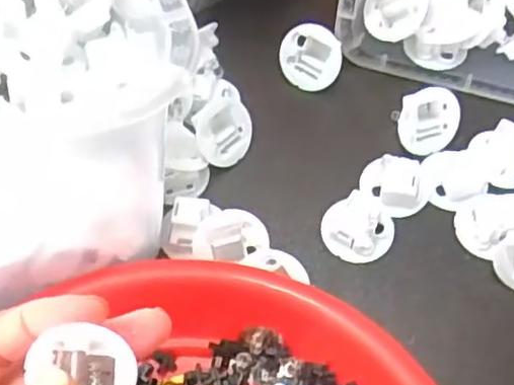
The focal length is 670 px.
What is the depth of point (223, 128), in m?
0.326
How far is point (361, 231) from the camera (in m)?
0.301
